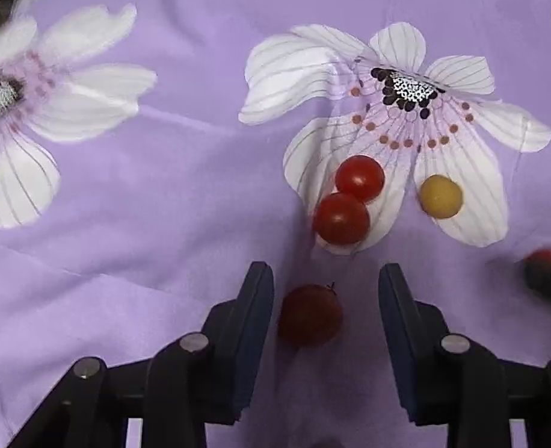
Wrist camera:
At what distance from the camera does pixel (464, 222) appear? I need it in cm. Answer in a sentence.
Pixel (464, 222) is at a depth of 20.1 cm.
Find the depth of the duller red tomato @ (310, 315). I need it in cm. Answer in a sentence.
The camera sees the duller red tomato @ (310, 315) at a depth of 14.7 cm.
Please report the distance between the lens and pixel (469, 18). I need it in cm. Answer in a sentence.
The z-distance from the camera to pixel (469, 18) is 31.2 cm.
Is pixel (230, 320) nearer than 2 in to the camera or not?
no
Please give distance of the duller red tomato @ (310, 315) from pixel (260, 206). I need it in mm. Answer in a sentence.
The actual distance between the duller red tomato @ (310, 315) and pixel (260, 206) is close to 53 mm.
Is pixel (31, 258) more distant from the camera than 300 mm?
no
